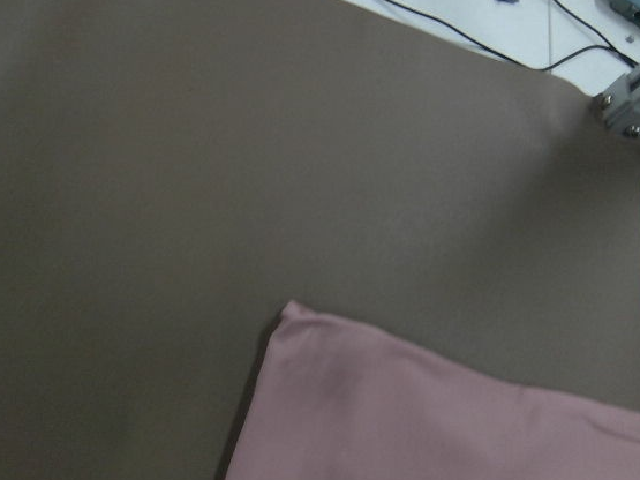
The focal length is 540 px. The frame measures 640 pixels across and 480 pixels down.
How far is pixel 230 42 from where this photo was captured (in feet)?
0.98

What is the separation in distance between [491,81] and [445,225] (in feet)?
0.40

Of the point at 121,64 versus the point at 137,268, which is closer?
the point at 137,268

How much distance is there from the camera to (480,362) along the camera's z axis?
0.25 meters

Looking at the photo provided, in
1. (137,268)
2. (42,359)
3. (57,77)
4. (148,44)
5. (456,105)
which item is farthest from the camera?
(456,105)

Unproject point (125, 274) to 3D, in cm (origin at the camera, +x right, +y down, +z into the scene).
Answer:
(-8.2, 1.4, 22.4)

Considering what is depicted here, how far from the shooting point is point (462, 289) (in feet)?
0.89

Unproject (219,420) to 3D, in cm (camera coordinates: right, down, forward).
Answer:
(-3.9, 7.1, 21.0)

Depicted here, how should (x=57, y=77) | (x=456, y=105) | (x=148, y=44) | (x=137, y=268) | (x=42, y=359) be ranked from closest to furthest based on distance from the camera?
(x=42, y=359) → (x=137, y=268) → (x=57, y=77) → (x=148, y=44) → (x=456, y=105)

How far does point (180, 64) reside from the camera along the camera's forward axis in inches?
11.10

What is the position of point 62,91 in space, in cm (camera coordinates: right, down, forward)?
(-12.4, -7.2, 25.4)

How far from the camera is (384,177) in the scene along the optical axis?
0.943 feet

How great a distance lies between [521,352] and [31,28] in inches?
11.50

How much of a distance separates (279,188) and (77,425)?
136 mm

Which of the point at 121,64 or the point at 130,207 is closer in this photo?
the point at 130,207

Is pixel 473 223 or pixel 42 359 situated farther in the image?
pixel 473 223

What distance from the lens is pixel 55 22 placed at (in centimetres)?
27.1

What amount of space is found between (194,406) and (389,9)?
0.44 metres

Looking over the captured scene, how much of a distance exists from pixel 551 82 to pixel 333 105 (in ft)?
0.54

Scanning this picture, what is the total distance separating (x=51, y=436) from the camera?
7.49 inches

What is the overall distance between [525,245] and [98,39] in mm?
251

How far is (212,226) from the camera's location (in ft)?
0.81

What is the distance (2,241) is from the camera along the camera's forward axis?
0.706ft
